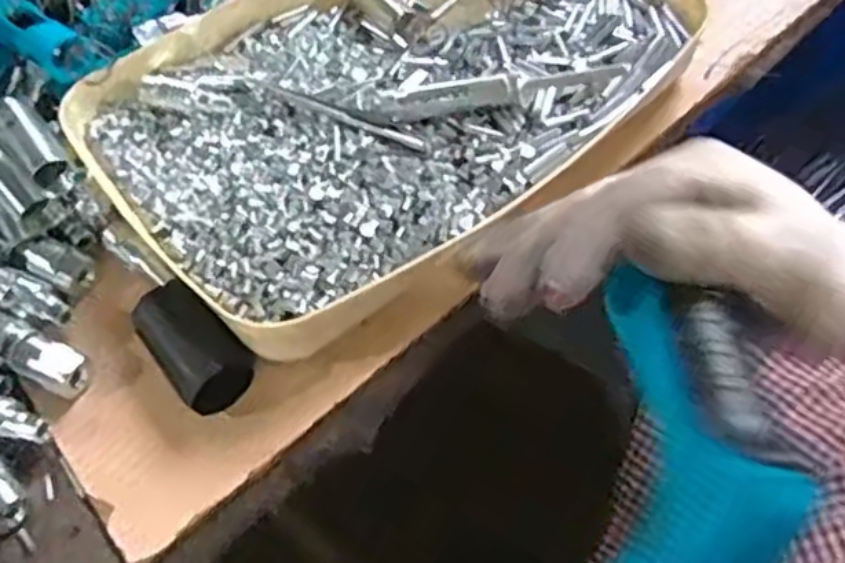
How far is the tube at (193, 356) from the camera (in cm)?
40.6
